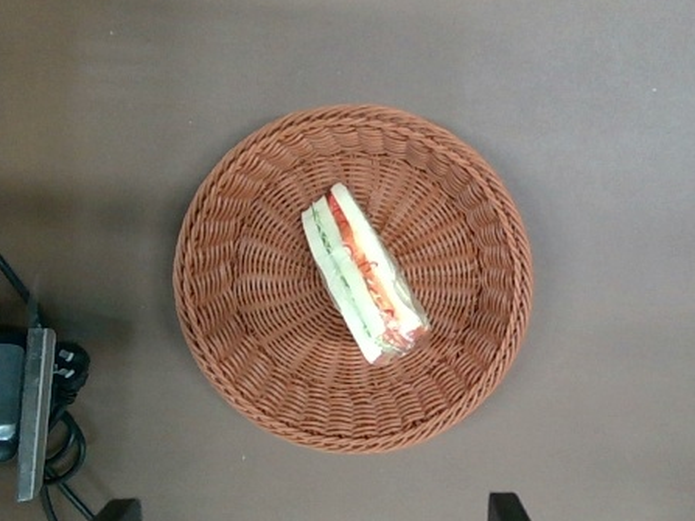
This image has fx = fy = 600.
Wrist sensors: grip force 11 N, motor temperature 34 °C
<question>How far back from the lens is point (157, 251) (inches)? Just the number.</question>
<answer>22.0</answer>
<question>Determine whether the basket at (243, 291) is located at a distance greater than 44 inches from the camera.</question>
<answer>no</answer>
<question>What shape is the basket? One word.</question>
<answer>Round</answer>
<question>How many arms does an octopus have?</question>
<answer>An octopus has eight arms.</answer>
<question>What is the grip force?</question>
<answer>11 N</answer>
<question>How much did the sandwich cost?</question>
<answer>I can't tell the sandwich's price from the photo.</answer>
<question>please estimate depth for the sandwich at (363, 276)
Give it in inches. Just the number.</question>
<answer>17.9</answer>
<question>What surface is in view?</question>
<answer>A plain grey surface</answer>
